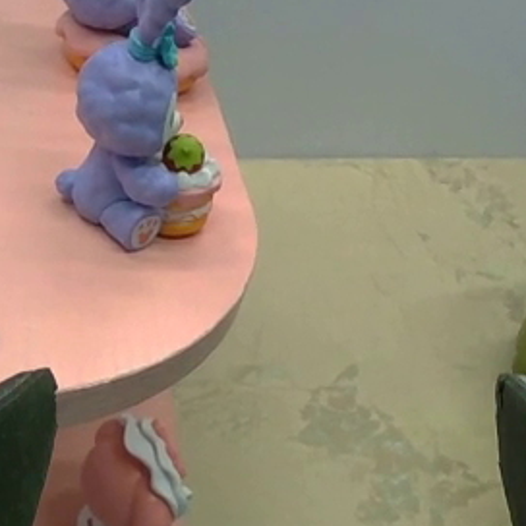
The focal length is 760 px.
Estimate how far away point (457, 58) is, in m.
1.01
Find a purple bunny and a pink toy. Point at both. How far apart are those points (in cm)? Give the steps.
Purple bunny: pixel (122, 188), depth ~ 22.1 cm
Pink toy: pixel (136, 494), depth ~ 29.4 cm
Difference across the image ~ 11.3 cm
Depth difference = 29.4 - 22.1 = 7.3 cm
Total distance = sqrt(difference across the image**2 + depth difference**2) = sqrt(11.3**2 + 7.3**2) = 13.5 cm
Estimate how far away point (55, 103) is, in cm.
28.0
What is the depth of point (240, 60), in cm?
89.0
